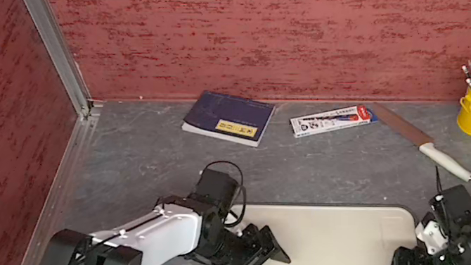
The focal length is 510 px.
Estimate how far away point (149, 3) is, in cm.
105.6
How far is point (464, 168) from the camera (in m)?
1.095
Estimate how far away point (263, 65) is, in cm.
118.2
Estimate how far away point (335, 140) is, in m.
1.169
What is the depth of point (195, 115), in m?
1.195
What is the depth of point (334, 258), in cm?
96.5
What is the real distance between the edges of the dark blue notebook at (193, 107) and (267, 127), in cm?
18.7
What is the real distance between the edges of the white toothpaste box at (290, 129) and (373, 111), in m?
0.205
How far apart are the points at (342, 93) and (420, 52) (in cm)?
21.4
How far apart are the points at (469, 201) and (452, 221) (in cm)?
4.3
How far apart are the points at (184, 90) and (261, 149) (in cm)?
25.7
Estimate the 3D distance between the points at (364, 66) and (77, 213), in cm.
70.2
